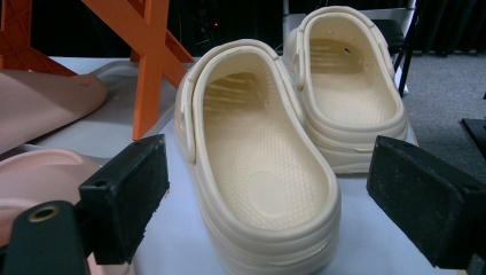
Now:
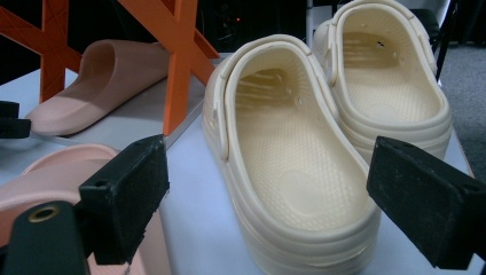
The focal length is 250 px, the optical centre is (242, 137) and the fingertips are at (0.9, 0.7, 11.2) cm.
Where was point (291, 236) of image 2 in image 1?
[255, 237]
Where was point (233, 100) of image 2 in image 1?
[201, 103]
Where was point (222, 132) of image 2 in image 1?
[189, 135]
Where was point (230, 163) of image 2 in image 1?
[198, 166]
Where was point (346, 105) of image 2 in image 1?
[312, 109]
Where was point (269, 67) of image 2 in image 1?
[239, 70]
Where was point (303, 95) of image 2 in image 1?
[271, 99]
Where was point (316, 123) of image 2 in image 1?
[284, 125]
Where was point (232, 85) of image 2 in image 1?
[199, 88]
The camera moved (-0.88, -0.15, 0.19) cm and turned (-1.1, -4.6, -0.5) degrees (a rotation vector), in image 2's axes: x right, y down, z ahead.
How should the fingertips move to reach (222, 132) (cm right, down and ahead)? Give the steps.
Same point in image 1: (189, 135)
Lens distortion: small, but there's too little parallax to triangulate reliably
Depth by eye: about 17.5 cm
Right of the camera = (x - centre x) * depth / focal length = (222 - 242) * 17.5 / 250 = -1.4 cm
Down from the camera = (y - centre y) * depth / focal length = (132 - 137) * 17.5 / 250 = -0.3 cm
From the fingertips = (right, down, depth) - fingertips = (-1.4, -0.3, 17.5) - (0.9, 0.7, 11.2) = (-2.3, -1.0, 6.3) cm
Between the fingers? no
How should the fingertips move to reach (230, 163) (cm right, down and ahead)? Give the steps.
Same point in image 1: (198, 166)
Lens distortion: small
Without the rotation = (198, 166) rotated by (1.1, 4.6, 0.5) degrees = (218, 161)
Disparity in x = 218 - 230 = -12 px
Pixels from centre = 218 - 242 = -24 px
Depth = (focal length * move right - pixels from centre * move ahead) / disparity = (250 * (-0.88) - (-24) * 0.19) / (-12) = (-220 - (-4.56)) / (-12) = -215.44 / (-12) = 18.0 cm
Right of the camera = (x - centre x) * depth / focal length = (230 - 242) * 18.0 / 250 = -0.9 cm
Down from the camera = (y - centre y) * depth / focal length = (163 - 137) * 18.0 / 250 = 1.9 cm
From the fingertips = (right, down, depth) - fingertips = (-0.9, 1.9, 18.0) - (0.9, 0.7, 11.2) = (-1.8, 1.2, 6.8) cm
Between the fingers? no
